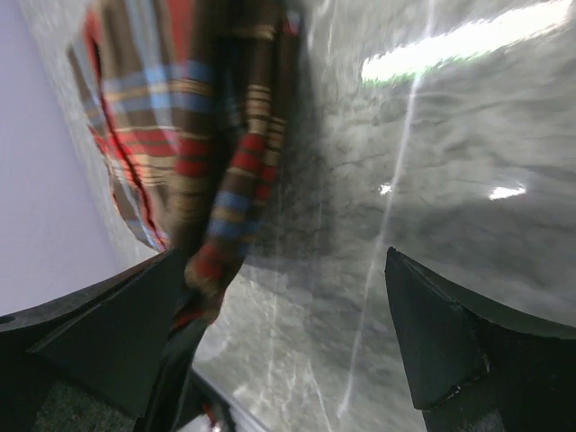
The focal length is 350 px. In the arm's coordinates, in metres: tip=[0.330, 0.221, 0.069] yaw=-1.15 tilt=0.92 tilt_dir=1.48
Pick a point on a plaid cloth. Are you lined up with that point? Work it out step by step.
Plaid cloth: pixel (186, 81)
Going straight down, the gripper lands at: (362, 219)
Error right in the picture ~ -0.057 m
Error up in the picture ~ 0.066 m
Picture right, in the arm's axes = (cos(yaw), sin(yaw)) = (cos(-1.15), sin(-1.15)) = (0.408, -0.913)
Picture up, in the arm's axes = (-sin(yaw), cos(yaw)) = (0.913, 0.408)
Move = error right * picture right + error up * picture up = -0.057 * (0.408, -0.913) + 0.066 * (0.913, 0.408) = (0.037, 0.079) m
New position = tip + move = (0.330, 0.221) + (0.037, 0.079) = (0.367, 0.300) m
Length of the move = sqrt(0.037**2 + 0.079**2) = 0.087 m
Lined up (within 0.02 m)? 0.087 >= 0.02, so no
